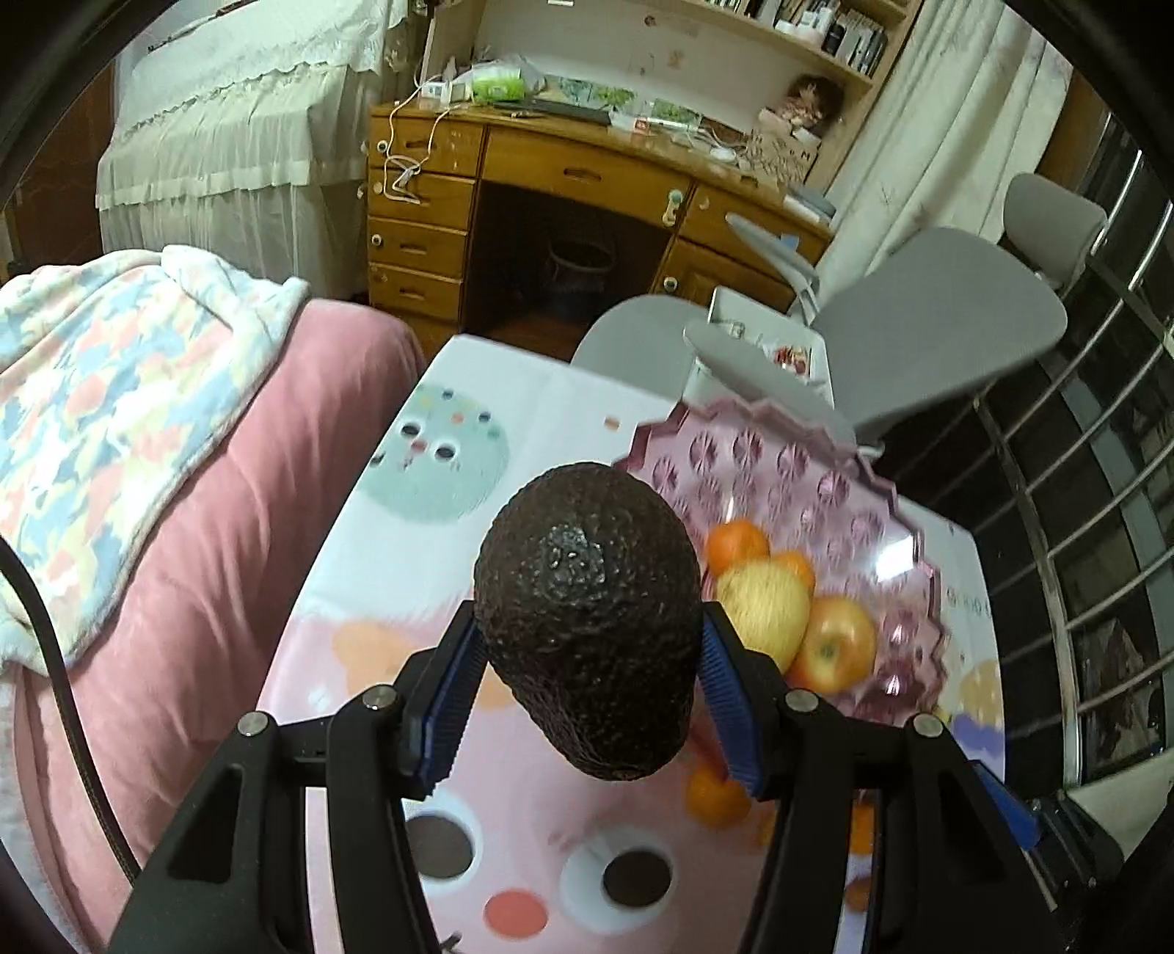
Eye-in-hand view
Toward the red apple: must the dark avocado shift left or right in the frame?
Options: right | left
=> right
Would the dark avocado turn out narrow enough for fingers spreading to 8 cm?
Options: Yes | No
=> Yes
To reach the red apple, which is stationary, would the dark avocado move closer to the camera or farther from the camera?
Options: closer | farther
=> farther
